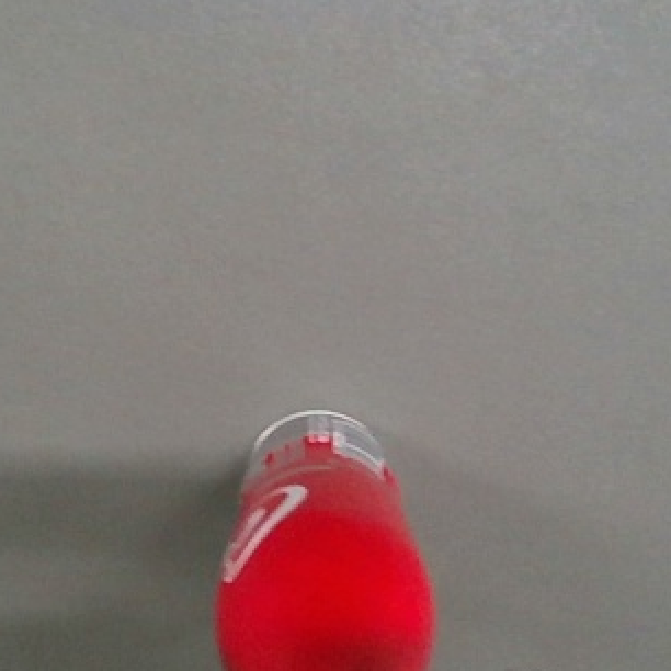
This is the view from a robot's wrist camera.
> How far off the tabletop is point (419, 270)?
0.0 cm.
